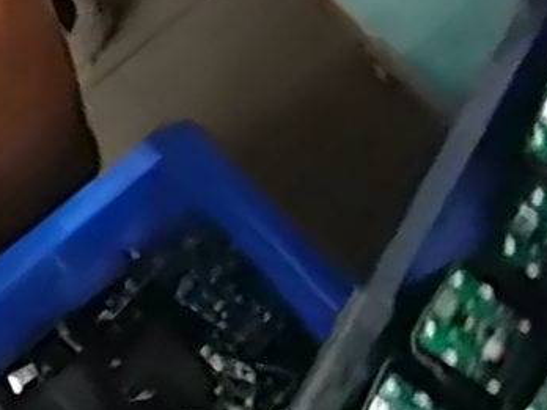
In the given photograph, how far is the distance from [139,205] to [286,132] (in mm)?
541

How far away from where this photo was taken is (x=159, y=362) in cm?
70.2

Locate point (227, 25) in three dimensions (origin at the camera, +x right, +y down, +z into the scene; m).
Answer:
(-0.053, -0.203, 1.180)

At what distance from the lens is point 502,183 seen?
0.41 meters

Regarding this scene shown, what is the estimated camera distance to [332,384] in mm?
350

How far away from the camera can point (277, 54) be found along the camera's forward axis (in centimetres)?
116.2

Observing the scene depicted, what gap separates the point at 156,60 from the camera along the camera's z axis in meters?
1.23

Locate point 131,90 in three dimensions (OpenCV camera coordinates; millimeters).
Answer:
(-170, -137, 1254)

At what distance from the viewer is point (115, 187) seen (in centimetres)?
66.2

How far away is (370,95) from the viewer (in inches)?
44.06

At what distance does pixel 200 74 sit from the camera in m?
1.22

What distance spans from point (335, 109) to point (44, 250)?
0.53 m

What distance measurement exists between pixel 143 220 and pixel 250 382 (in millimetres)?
123

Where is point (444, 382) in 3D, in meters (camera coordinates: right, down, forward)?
(0.062, 0.064, 0.387)

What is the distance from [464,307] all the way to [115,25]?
3.060ft

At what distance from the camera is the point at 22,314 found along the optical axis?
2.311 ft

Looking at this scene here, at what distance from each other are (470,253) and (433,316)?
4.0 cm

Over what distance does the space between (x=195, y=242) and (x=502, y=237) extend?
34.2 cm
